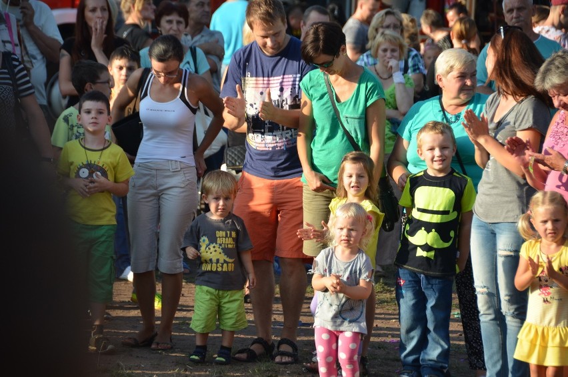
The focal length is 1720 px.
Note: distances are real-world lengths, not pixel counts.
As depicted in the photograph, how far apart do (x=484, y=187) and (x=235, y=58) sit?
8.85ft

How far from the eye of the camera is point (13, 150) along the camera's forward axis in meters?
2.96

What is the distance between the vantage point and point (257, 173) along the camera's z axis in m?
11.5

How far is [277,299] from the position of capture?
15.5m

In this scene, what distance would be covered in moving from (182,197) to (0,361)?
8.74 meters

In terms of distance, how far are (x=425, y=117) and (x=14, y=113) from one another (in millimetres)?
2846

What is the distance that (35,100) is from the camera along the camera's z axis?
12117mm

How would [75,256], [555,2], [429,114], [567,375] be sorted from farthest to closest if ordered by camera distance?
[555,2] → [429,114] → [567,375] → [75,256]

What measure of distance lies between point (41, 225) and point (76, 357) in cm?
27

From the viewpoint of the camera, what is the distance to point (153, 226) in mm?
11758

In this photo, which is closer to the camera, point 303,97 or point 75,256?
point 75,256

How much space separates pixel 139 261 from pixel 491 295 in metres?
3.13

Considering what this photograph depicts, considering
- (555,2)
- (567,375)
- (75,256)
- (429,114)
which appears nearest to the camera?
(75,256)

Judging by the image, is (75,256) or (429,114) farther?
(429,114)

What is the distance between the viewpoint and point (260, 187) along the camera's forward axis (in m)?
11.5

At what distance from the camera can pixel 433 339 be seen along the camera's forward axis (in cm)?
1041

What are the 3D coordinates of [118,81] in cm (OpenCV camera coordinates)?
(-135, -88, 1406)

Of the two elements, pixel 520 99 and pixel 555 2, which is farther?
pixel 555 2

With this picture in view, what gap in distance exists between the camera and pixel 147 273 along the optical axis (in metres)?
11.9

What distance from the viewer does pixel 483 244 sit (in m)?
9.44

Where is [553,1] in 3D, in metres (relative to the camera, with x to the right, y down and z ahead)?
(2.83, -1.97, 18.11)

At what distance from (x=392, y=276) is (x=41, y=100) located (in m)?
4.02

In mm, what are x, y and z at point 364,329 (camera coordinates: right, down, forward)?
(456, 799, 9789)
